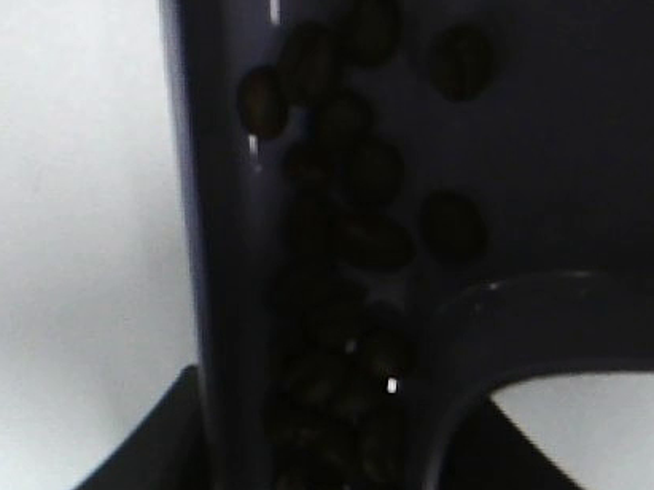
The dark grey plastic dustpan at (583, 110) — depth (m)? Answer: ~0.109 m
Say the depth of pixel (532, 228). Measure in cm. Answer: ~11.6 cm
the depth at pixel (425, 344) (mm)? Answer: ~120 mm
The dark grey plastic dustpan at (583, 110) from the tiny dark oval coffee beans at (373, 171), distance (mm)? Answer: ~30 mm
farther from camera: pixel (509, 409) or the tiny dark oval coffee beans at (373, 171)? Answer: pixel (509, 409)
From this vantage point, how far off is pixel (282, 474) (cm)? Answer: ~11.8 cm
